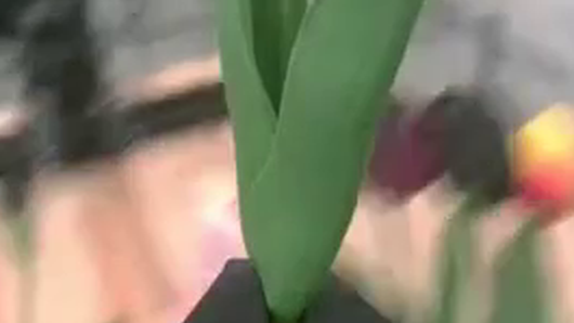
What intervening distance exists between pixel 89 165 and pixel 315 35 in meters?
0.77

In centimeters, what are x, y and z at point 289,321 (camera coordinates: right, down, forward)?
(0.0, 2.0, 8.9)

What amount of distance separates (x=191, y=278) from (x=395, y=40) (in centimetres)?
58.6

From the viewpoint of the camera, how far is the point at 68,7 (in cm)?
59.6

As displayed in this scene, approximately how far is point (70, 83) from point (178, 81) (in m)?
0.20

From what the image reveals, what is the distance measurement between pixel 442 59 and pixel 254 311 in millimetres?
2818

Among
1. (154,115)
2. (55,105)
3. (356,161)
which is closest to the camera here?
(356,161)

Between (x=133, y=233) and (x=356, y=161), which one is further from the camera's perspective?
(x=133, y=233)

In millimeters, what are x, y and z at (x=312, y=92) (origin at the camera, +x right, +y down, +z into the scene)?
(3, -9, 90)

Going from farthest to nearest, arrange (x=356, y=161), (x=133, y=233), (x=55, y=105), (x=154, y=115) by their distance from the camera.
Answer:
(x=154, y=115), (x=55, y=105), (x=133, y=233), (x=356, y=161)

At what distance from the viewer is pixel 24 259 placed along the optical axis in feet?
2.24

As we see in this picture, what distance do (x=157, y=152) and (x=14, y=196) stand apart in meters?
0.17

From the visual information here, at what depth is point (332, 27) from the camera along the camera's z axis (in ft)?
0.29

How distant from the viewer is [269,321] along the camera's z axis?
0.09 meters

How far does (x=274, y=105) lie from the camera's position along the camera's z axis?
99 mm

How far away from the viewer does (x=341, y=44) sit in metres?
0.09

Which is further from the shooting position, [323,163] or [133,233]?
[133,233]

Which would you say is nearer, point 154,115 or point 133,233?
point 133,233

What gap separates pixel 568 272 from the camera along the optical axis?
22.94 inches

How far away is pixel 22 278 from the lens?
659 millimetres

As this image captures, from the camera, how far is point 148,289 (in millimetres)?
642

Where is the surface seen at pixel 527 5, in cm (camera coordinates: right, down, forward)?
(101.8, -66.9, 315.7)

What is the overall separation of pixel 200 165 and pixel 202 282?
0.19 meters
